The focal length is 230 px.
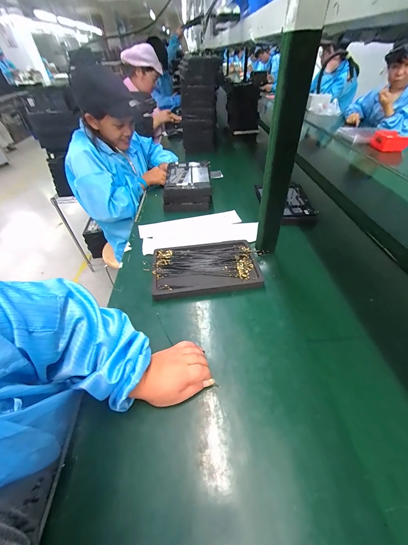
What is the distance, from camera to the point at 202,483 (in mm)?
287

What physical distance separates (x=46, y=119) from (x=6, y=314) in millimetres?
1211

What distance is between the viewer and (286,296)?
0.491m

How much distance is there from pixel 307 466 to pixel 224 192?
2.950ft

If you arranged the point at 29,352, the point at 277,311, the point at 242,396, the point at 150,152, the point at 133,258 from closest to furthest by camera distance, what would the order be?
the point at 29,352 → the point at 242,396 → the point at 277,311 → the point at 133,258 → the point at 150,152

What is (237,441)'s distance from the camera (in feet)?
1.034

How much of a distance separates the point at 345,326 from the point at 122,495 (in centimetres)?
44.3

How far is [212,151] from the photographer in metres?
1.205

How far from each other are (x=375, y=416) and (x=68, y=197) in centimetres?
159.1

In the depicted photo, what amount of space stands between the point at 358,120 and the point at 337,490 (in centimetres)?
189.2

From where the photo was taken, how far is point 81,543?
25.2cm

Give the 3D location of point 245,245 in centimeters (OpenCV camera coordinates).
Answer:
(11.1, -7.4, 59.7)

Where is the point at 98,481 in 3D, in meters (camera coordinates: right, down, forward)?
(-0.135, 0.265, 0.293)

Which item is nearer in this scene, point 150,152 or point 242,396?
point 242,396

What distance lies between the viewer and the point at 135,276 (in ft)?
1.732

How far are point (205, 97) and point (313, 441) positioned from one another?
127.5 cm

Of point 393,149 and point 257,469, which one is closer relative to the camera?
point 257,469

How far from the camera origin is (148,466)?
0.303 meters

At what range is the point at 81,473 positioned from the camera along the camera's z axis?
0.977 ft

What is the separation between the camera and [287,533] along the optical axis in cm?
25.6

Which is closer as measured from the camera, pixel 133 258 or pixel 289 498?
pixel 289 498

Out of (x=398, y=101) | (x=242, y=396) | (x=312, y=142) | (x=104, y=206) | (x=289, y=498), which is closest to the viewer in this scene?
(x=289, y=498)

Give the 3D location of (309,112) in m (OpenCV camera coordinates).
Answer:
(0.852, -1.289, 1.780)
